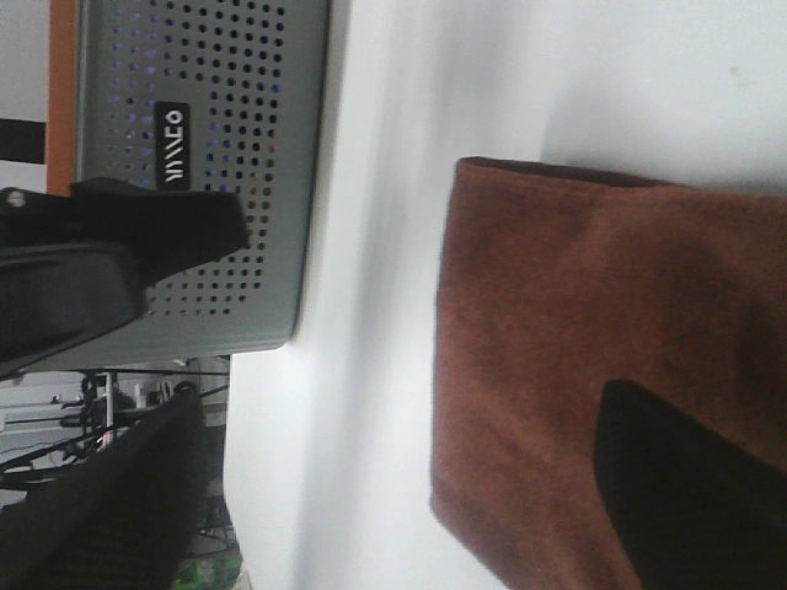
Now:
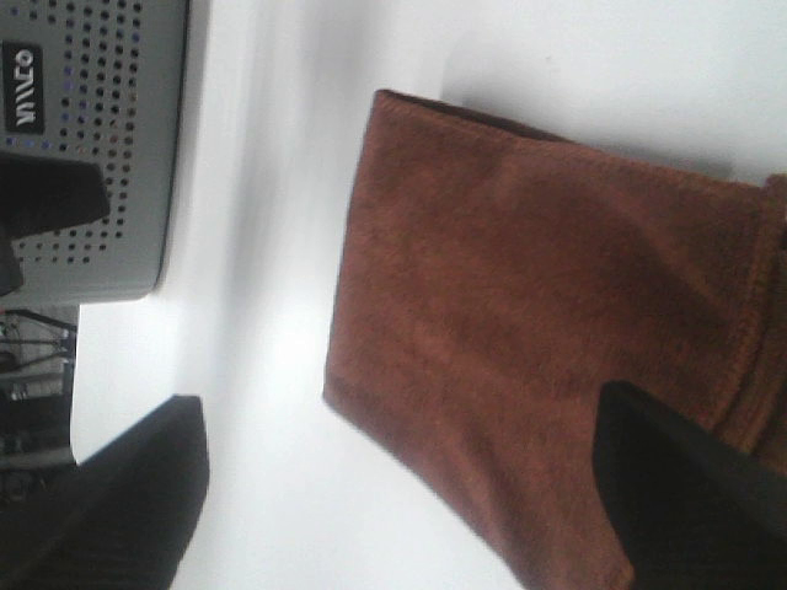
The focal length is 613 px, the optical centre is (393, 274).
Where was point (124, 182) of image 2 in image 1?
[263, 233]
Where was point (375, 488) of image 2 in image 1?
out of view
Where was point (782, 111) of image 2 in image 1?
out of view
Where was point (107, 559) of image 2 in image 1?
on the gripper
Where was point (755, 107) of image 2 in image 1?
out of view
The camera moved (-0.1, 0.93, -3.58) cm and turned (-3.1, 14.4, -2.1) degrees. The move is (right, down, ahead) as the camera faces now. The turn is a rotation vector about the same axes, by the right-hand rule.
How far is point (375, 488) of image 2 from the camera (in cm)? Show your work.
In image 1: out of view, so can't triangulate
Estimated depth ~ 21.9 cm
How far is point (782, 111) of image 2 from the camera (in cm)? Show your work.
In image 1: out of view, so can't triangulate
Estimated depth ~ 12.9 cm
